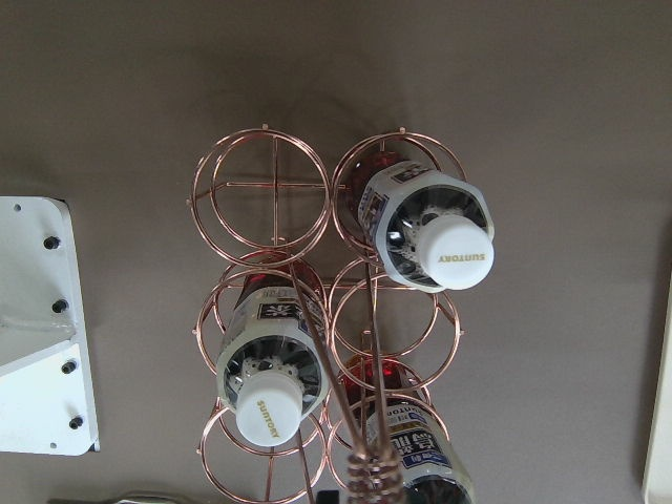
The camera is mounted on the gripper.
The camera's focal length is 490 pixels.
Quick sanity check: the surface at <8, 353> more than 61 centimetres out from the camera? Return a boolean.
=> false
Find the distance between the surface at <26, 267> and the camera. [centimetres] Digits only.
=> 44
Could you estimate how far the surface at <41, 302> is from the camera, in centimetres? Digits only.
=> 45
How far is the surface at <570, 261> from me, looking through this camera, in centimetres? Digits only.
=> 42
